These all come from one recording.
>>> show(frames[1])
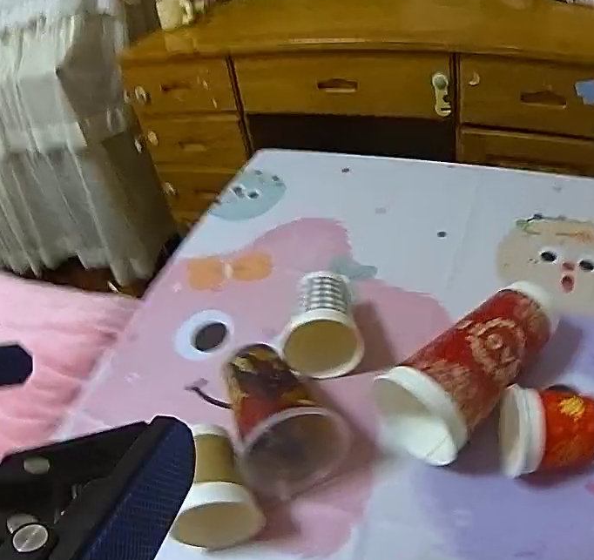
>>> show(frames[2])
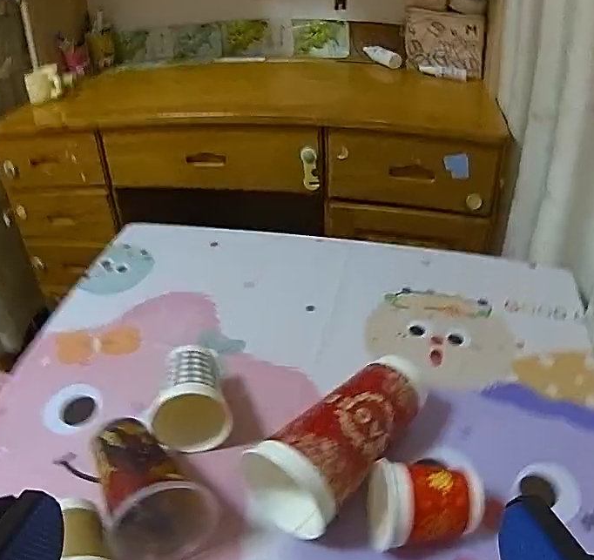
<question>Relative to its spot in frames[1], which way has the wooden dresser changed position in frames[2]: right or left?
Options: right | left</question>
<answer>left</answer>
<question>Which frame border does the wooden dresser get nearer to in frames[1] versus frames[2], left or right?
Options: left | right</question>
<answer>right</answer>
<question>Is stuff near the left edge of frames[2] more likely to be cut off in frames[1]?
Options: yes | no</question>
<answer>no</answer>
